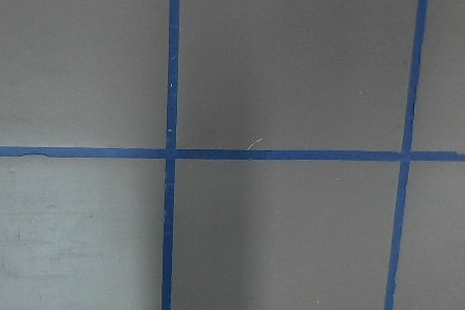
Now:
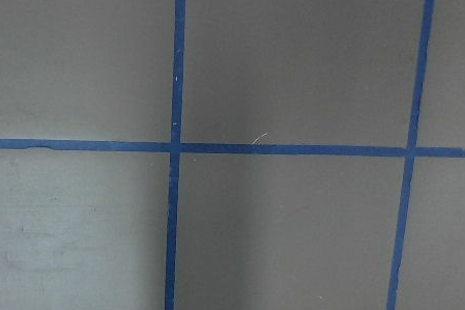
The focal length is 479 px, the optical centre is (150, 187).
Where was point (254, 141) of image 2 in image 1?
[249, 147]
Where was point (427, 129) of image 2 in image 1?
[421, 133]
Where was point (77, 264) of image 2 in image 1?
[74, 271]
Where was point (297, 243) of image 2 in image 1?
[294, 248]
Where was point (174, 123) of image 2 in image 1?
[169, 130]
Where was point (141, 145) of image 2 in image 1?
[137, 152]
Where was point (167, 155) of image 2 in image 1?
[163, 161]
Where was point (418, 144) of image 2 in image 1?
[413, 148]
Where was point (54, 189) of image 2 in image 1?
[50, 196]
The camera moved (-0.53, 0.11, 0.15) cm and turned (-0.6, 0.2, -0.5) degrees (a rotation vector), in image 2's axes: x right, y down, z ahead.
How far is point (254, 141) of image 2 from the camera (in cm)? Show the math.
Match in image 1: (249, 147)
Lens distortion: small
Corrected for the turn = (249, 147) rotated by (0.6, -0.2, 0.5) degrees = (248, 143)
Parallax in x = 248 − 254 = -6 px, too small to triangulate
Depth by eye ≈ 47.8 cm
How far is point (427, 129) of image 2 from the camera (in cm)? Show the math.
Match in image 1: (421, 133)
Lens distortion: small
Corrected for the turn = (421, 133) rotated by (0.6, -0.2, 0.5) degrees = (420, 130)
Parallax in x = 420 − 427 = -7 px, too small to triangulate
Depth by eye ≈ 48.3 cm
